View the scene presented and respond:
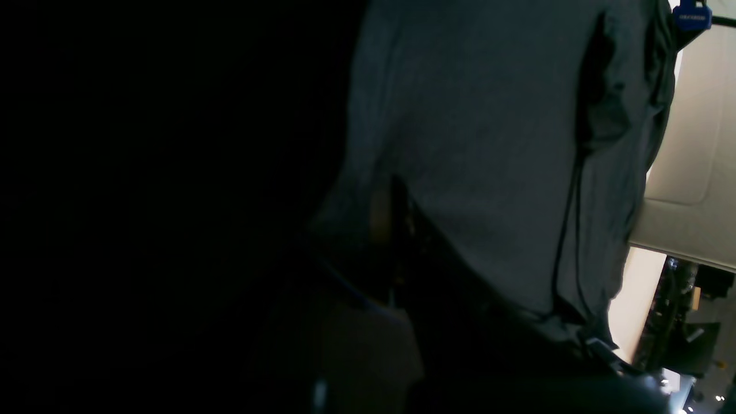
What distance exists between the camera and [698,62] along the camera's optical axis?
2.171 ft

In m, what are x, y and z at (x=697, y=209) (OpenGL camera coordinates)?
(0.629, 0.004, -0.596)

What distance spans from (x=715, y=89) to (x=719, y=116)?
6.3 centimetres

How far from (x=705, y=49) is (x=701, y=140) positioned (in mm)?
220

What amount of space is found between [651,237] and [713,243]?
0.089 metres

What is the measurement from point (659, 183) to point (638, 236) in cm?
11.9

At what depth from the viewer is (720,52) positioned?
0.643 metres

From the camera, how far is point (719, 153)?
23.59 inches

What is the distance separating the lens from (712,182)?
592 millimetres

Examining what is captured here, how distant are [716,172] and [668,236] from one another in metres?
0.150

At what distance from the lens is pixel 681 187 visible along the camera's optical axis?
0.621 m

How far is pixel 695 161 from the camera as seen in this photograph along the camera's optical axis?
2.029 ft

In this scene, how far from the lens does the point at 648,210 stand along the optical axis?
644mm

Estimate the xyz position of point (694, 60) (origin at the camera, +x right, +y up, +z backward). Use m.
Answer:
(0.701, 0.330, -0.667)

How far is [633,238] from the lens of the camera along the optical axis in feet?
2.127

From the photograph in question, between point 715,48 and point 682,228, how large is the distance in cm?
40.8

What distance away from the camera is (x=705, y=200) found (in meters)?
0.592

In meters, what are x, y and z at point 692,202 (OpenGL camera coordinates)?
(0.626, 0.016, -0.603)
